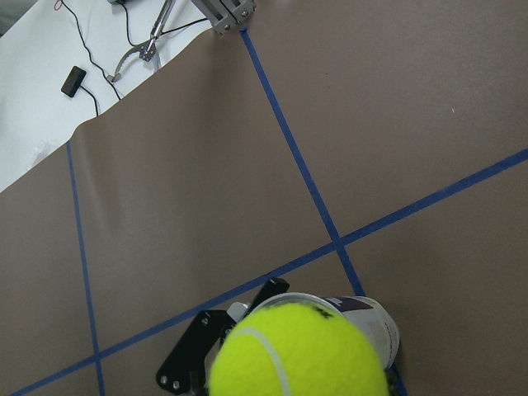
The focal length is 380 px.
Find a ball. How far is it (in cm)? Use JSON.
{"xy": [292, 350], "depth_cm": 13.0}
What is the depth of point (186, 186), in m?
0.557
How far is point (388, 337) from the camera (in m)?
0.334
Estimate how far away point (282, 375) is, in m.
0.124
